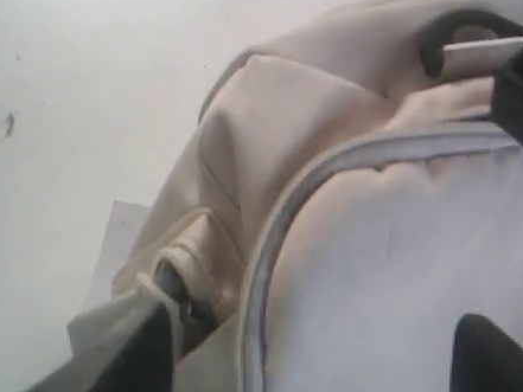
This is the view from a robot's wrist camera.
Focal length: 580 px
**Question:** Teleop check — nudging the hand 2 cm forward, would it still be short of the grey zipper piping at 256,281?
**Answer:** yes

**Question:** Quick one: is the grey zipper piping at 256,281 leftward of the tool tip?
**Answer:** yes

